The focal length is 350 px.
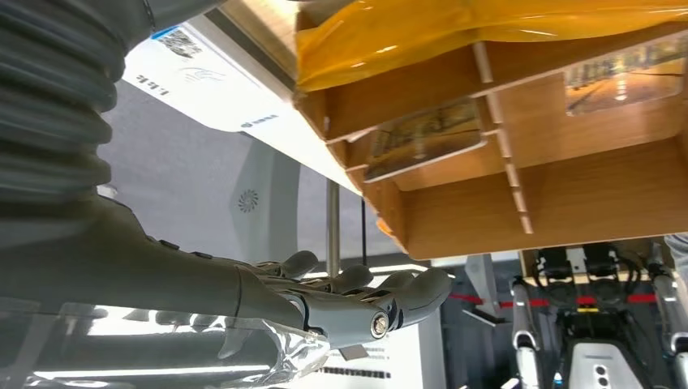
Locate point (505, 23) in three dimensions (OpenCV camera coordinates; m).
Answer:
(0.071, -0.076, 0.151)

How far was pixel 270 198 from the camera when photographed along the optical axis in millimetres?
1351

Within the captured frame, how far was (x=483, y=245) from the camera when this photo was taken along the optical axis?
0.269 meters

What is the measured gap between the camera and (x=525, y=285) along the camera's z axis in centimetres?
196.4

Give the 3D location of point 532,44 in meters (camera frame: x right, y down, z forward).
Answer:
(0.091, -0.074, 0.166)

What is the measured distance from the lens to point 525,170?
271 millimetres

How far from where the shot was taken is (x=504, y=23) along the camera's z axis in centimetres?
15.1

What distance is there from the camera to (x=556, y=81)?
213mm

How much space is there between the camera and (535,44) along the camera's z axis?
0.544 feet

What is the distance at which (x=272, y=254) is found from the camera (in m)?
1.321

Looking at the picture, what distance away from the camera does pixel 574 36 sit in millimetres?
150
